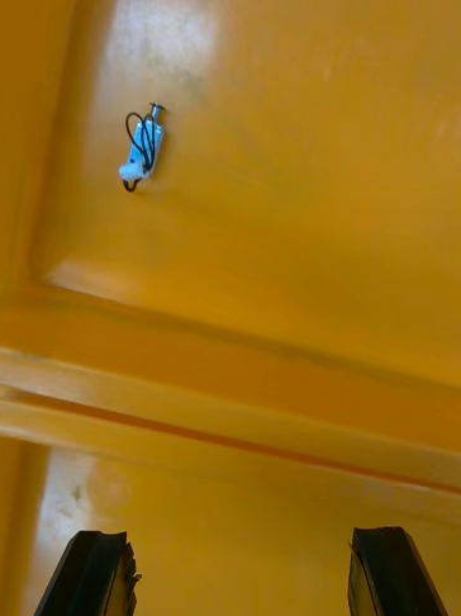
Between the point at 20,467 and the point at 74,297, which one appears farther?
the point at 20,467

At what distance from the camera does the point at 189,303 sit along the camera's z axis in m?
0.234

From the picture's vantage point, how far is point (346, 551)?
0.273 metres

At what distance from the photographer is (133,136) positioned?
0.698 ft

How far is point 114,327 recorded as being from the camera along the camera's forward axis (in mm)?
211

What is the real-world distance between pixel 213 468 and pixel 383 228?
12.9cm

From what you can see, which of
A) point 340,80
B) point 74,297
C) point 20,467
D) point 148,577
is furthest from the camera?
point 148,577

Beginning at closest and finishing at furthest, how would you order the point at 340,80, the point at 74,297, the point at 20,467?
the point at 340,80 < the point at 74,297 < the point at 20,467

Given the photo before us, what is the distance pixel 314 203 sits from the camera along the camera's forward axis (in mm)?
222

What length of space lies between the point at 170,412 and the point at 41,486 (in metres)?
0.122

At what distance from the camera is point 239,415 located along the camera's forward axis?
0.180 m

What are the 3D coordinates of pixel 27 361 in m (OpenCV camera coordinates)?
(-0.070, 0.019, 0.173)

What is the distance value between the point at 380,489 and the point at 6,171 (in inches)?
7.41

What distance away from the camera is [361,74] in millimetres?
208

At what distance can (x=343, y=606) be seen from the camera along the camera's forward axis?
28.5 centimetres

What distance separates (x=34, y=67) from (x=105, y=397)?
128 mm

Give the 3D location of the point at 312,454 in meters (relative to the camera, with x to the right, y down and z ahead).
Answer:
(0.031, 0.055, 0.185)

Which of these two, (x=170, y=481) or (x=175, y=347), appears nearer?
(x=175, y=347)

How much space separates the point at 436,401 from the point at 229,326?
104mm

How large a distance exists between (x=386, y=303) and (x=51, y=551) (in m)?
0.220

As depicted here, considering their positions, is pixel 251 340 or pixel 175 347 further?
pixel 251 340

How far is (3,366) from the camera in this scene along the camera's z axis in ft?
0.568

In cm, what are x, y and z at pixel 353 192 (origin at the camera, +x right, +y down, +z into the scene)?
(5.5, -5.2, 22.1)
